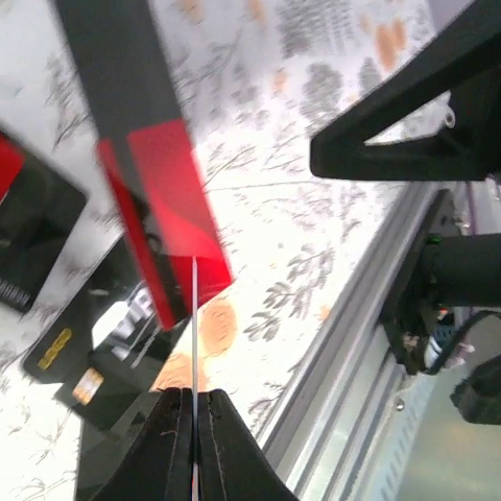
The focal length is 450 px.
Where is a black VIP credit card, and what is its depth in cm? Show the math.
Location: (103, 349)
Endpoints: (66, 403), (150, 297)
Span in pixels = √((150 - 66)² + (403 - 297)²) = 135 px
Physical span ≈ 5.4 cm
Distance from the camera = focal length · physical span / span in pixels = 450 · 5.4 / 135 = 18.0 cm
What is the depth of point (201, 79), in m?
0.228
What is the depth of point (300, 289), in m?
0.279
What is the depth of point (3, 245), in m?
0.154
